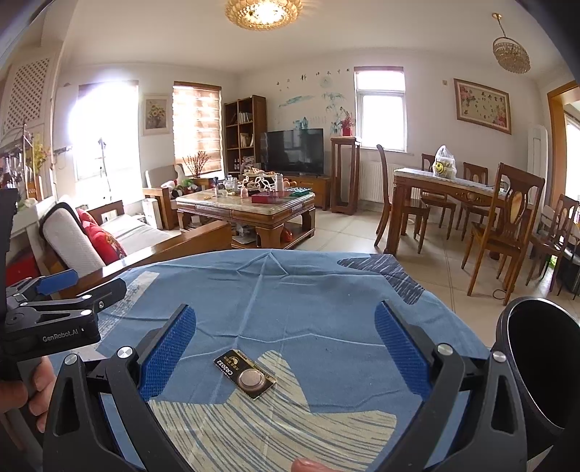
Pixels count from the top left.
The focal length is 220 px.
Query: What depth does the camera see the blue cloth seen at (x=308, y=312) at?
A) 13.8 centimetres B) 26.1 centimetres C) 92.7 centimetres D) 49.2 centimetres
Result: B)
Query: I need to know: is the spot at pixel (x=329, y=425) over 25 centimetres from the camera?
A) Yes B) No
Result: B)
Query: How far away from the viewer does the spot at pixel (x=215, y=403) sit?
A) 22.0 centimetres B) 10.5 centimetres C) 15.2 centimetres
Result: C)
